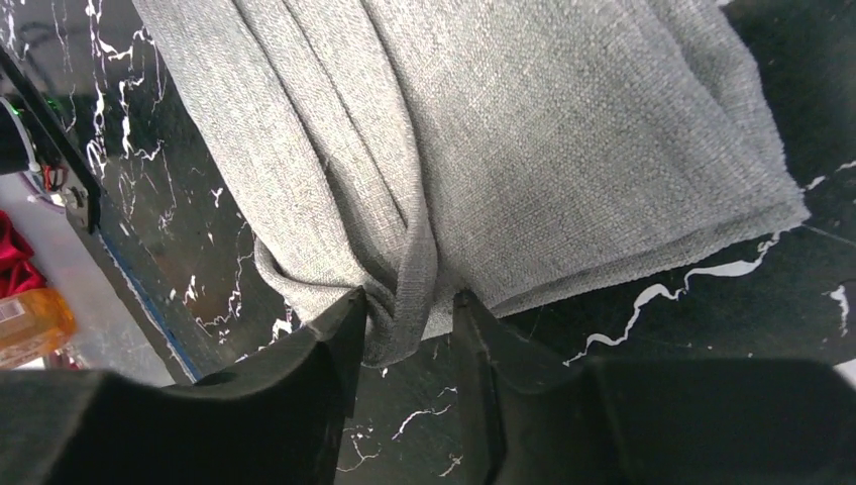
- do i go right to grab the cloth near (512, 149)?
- yes
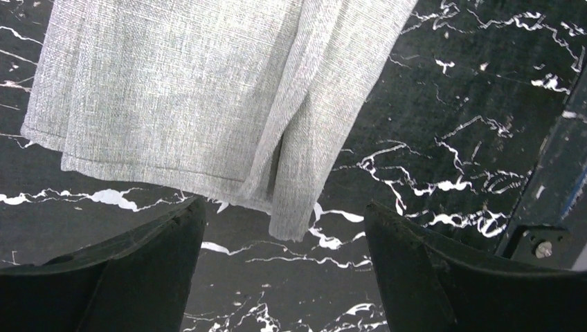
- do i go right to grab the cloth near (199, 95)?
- no
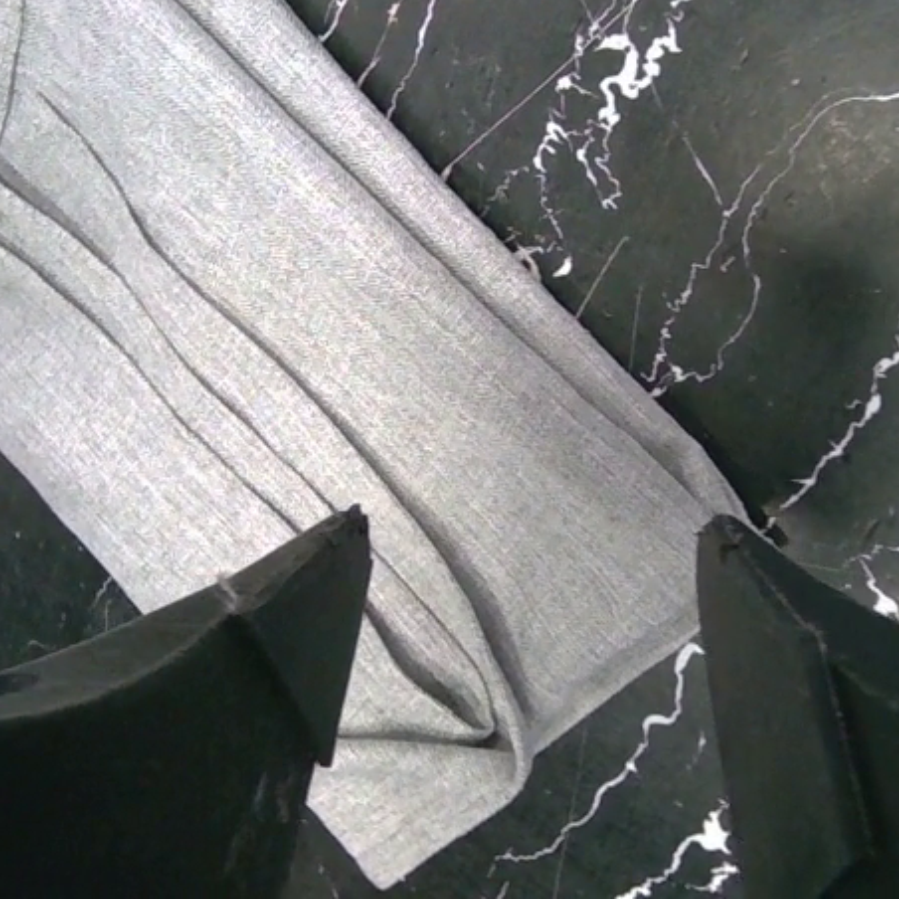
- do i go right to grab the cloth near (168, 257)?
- no
